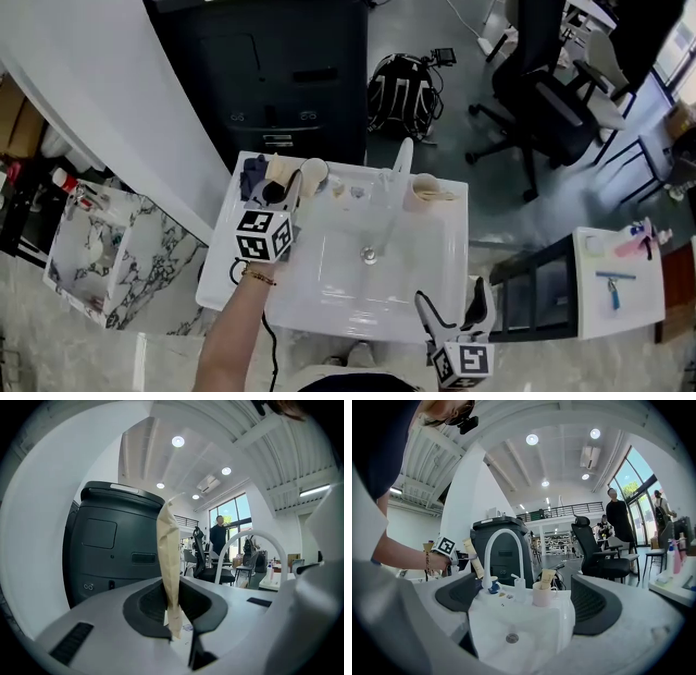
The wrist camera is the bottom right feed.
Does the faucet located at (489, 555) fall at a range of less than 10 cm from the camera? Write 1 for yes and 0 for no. 0
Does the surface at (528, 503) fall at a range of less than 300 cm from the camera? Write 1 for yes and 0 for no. 0
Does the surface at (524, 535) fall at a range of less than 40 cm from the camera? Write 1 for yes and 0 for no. 0
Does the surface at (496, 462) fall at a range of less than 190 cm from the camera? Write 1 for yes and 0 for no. 0
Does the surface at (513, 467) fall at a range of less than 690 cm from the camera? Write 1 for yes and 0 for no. 1
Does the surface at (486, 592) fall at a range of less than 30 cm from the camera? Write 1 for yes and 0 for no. 0
